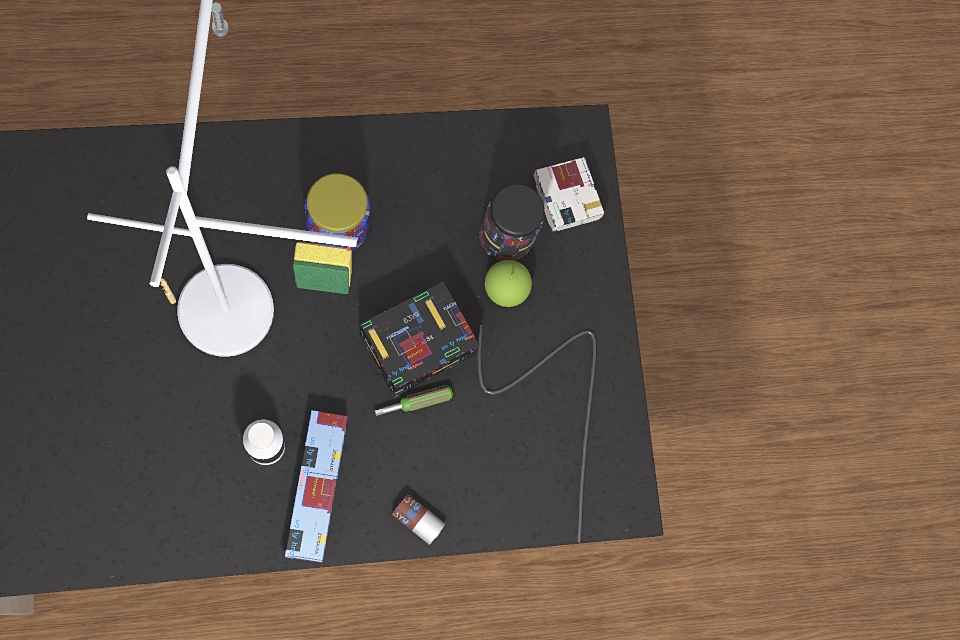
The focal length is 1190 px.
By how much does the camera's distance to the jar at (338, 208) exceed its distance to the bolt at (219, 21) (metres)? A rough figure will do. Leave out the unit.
0.3
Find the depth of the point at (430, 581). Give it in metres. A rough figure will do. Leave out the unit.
2.1
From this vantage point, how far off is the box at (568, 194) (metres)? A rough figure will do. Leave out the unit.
1.6
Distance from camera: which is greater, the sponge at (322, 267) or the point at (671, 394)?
point at (671, 394)
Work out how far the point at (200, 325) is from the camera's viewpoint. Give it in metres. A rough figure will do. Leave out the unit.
1.5
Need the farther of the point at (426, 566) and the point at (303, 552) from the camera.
point at (426, 566)
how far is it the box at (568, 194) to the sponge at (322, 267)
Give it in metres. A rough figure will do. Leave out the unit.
0.5
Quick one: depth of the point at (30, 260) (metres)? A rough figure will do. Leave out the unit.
1.5
